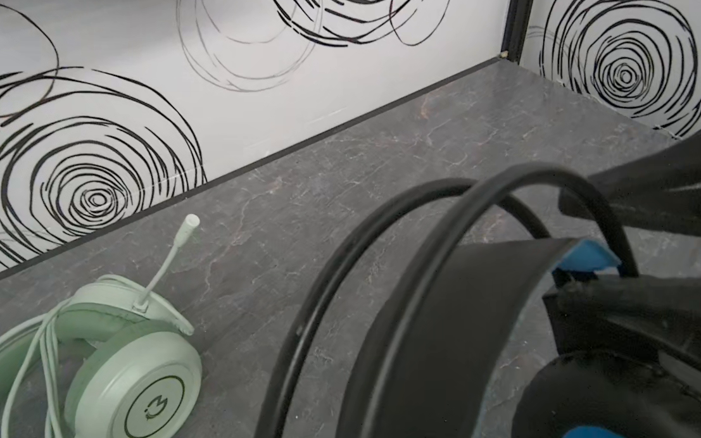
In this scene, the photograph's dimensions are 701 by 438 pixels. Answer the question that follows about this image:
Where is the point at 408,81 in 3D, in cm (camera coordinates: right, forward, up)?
(10.1, 75.3, 22.6)

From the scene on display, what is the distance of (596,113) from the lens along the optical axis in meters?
0.658

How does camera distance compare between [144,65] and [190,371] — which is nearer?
[190,371]

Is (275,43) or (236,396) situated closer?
(236,396)

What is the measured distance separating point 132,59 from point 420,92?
18.63 inches

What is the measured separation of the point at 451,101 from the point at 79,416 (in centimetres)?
63.3

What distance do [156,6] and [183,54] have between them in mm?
60

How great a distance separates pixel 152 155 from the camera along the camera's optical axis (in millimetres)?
583

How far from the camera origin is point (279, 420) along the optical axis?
0.338ft

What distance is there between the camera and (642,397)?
0.150 metres

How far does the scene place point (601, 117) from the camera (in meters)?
0.654

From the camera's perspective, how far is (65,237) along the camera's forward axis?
1.877 ft

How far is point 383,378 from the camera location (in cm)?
7.7

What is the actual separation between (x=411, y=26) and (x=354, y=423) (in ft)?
2.334

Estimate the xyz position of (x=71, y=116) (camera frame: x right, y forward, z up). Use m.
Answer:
(-0.341, 0.508, 0.117)

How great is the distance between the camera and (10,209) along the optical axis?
521 millimetres

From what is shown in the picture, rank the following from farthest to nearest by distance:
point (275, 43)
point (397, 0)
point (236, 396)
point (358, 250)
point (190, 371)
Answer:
1. point (397, 0)
2. point (275, 43)
3. point (236, 396)
4. point (190, 371)
5. point (358, 250)

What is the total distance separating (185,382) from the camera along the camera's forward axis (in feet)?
1.167

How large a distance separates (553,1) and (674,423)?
0.773m

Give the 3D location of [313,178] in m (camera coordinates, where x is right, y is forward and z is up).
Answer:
(-0.053, 0.599, 0.053)

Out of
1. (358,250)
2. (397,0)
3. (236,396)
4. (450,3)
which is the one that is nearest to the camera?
(358,250)

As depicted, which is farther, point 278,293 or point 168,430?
point 278,293

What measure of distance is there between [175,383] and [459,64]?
2.279 feet
